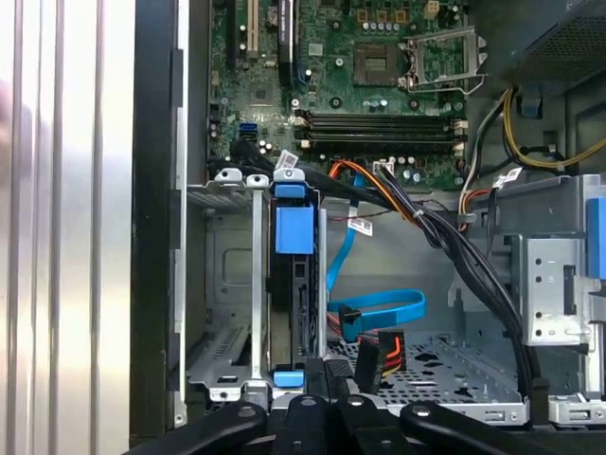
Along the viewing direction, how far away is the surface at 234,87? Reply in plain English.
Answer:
The surface at 234,87 has a depth from the camera of 0.353m.
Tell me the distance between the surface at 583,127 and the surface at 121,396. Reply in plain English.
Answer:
Between the surface at 583,127 and the surface at 121,396, the distance is 0.514m.
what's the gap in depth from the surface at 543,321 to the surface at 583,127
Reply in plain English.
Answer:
The surface at 583,127 sits deeper in the scene than the surface at 543,321, by 0.140m.
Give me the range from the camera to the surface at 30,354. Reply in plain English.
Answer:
From the viewpoint of this photo, the surface at 30,354 is 0.358m away.
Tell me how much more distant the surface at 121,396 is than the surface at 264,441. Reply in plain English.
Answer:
Depth-wise, the surface at 121,396 exceeds the surface at 264,441 by 0.259m.
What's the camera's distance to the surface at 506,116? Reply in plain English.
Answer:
Relative to the camera, the surface at 506,116 sits at a depth of 0.340m.
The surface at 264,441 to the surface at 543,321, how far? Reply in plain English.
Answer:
In the real scene, the surface at 264,441 and the surface at 543,321 are separated by 0.183m, point to point.
